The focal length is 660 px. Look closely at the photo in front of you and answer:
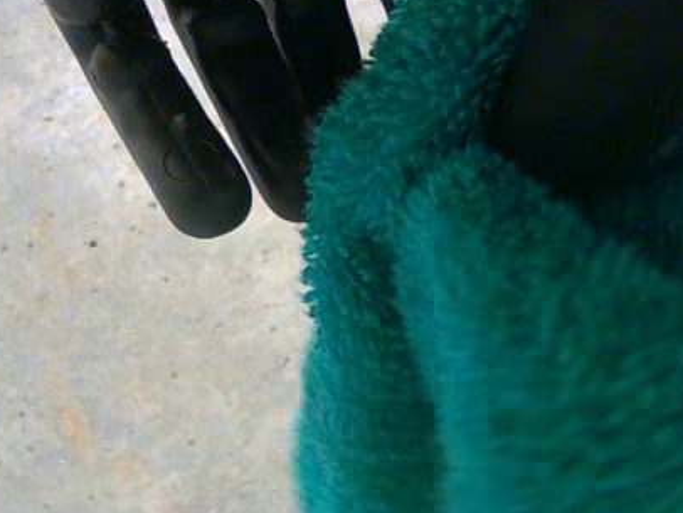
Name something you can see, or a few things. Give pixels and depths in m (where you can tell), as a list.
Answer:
- towel (599, 406)
- grey concrete wall (29, 406): 0.604 m

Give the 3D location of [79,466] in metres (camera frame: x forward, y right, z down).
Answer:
(0.581, -0.221, 0.178)

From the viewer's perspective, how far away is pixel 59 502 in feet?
1.875

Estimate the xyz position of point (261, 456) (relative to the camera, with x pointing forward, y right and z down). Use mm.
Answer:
(572, -67, 169)

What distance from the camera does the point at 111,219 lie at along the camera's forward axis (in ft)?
2.199

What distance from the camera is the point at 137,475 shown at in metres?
0.575

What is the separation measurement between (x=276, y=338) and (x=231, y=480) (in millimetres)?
125

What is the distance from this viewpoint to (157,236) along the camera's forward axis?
0.659 metres

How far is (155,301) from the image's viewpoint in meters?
0.633

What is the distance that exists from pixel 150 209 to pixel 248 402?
22.2 cm

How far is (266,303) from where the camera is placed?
24.54 inches

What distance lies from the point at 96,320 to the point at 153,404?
0.330ft

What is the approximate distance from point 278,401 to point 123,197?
0.868 ft

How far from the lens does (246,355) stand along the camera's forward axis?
1.990 feet

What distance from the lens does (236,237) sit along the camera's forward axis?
2.134ft

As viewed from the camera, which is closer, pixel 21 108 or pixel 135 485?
pixel 135 485
